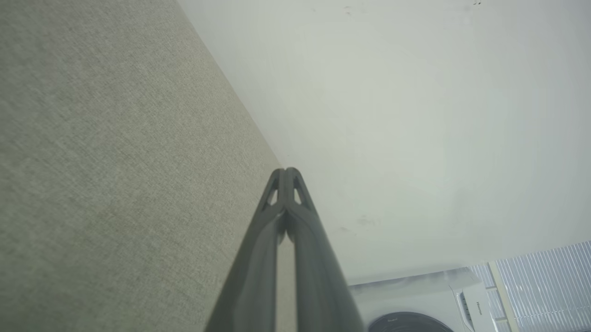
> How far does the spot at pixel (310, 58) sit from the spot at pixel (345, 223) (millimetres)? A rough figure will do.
Looks like 631 mm.
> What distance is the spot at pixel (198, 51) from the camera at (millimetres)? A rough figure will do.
Its depth is about 310 mm.
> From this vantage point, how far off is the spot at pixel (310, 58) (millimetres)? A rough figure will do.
Maybe 553 mm.
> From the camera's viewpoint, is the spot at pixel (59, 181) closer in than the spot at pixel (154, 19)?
yes
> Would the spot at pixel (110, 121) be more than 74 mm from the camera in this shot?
yes
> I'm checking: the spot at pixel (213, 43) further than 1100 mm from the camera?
no
